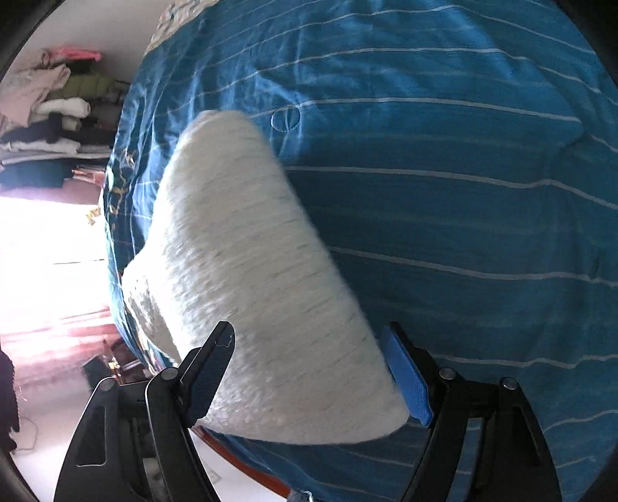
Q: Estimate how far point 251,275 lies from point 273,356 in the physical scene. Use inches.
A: 1.8
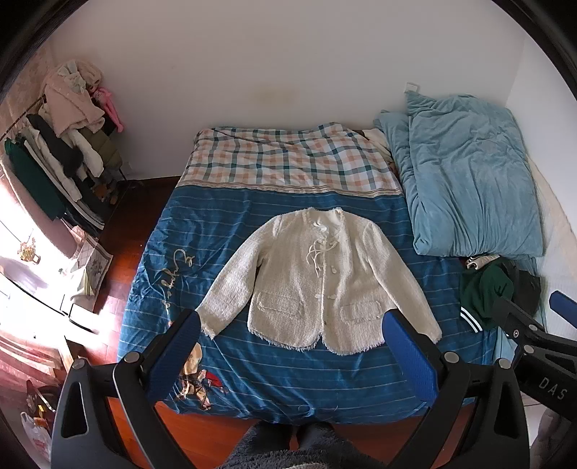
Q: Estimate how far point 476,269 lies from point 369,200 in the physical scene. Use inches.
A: 22.7
